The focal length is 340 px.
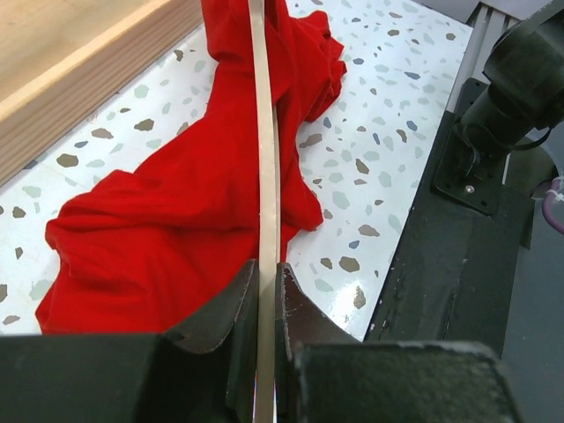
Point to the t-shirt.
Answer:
(167, 229)

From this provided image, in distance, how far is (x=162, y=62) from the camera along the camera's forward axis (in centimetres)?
38.7

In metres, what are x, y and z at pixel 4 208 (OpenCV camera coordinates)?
(-0.237, -0.005, 0.284)

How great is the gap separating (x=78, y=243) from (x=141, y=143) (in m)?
0.146

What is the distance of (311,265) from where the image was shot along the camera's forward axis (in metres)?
0.304

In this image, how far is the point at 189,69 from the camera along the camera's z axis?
389mm

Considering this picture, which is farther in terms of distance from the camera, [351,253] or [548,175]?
[548,175]

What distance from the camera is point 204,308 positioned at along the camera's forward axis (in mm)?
92

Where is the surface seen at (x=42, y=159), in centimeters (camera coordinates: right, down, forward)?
(-22.3, -5.0, 31.0)

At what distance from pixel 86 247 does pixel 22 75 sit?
24.6 cm

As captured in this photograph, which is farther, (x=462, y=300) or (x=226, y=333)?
(x=462, y=300)

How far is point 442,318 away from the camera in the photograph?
0.297m

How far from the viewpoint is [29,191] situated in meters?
0.294

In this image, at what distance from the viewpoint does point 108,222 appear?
0.226m

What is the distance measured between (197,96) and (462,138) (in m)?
0.296

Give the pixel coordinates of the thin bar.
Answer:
(264, 176)

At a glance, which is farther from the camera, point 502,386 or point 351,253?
point 351,253

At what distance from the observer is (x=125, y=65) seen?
1.143 ft

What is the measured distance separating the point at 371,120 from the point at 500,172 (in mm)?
153
